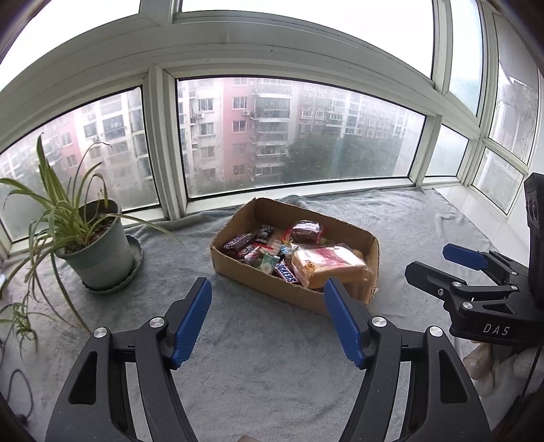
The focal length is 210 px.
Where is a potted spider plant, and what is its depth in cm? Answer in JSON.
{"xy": [99, 247], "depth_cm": 23.4}
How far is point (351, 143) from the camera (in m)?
0.541
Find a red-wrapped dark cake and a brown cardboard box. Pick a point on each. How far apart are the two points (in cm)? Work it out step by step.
Red-wrapped dark cake: at (306, 231), depth ≈ 37.8 cm
Brown cardboard box: at (369, 253), depth ≈ 36.5 cm
Difference in the image plane ≈ 13.0 cm
Depth difference = 37.8 - 36.5 = 1.3 cm
Straight-line distance = sqrt(difference in the image plane^2 + depth difference^2) = sqrt(13.0^2 + 1.3^2) = 13.1 cm
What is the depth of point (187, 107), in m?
0.350
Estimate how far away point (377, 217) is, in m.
0.513
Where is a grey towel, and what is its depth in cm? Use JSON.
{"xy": [258, 367], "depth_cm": 22.9}
